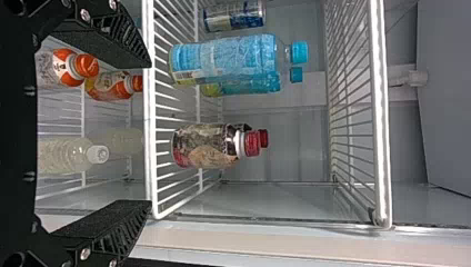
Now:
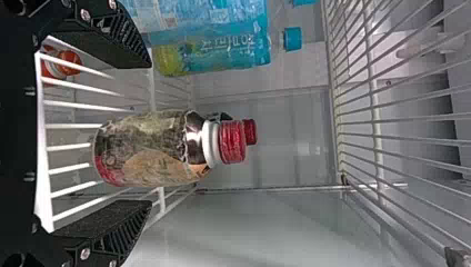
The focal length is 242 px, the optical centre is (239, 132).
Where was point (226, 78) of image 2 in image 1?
[247, 96]
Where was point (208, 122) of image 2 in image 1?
[238, 131]
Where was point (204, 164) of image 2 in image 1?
[235, 155]
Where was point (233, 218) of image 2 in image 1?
[249, 197]
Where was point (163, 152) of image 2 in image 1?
[213, 147]
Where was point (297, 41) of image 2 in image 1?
[299, 76]
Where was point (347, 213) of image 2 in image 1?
[329, 198]
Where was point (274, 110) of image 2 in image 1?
[284, 122]
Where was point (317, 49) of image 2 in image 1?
[318, 77]
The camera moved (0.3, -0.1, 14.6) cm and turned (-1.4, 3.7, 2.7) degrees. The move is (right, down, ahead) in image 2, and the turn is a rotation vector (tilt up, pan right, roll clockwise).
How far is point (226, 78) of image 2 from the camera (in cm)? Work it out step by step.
In image 1: (247, 96)
Lens distortion: small
Without the rotation = (247, 96) rotated by (1.4, -3.7, -2.7) degrees = (230, 90)
Disparity in y = 90 − 78 = 12 px
Pixels from centre = 90 − 132 = -42 px
Depth = (focal length × move down − pixels from centre × move ahead) / disparity = (242 × (-0.1) − (-42) × 14.6) / 12 = (-24.2 − (-613.2)) / 12 = 589 / 12 = 49.1 cm
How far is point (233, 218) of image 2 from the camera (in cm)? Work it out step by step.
In image 1: (249, 197)
Lens distortion: small
Without the rotation = (249, 197) rotated by (1.4, -3.7, -2.7) degrees = (236, 190)
Disparity in y = 190 − 218 = -28 px
Pixels from centre = 190 − 132 = 58 px
Depth = (focal length × move down − pixels from centre × move ahead) / disparity = (242 × (-0.1) − 58 × 14.6) / (-28) = (-24.2 − 846.8) / (-28) = -871 / (-28) = 31.1 cm
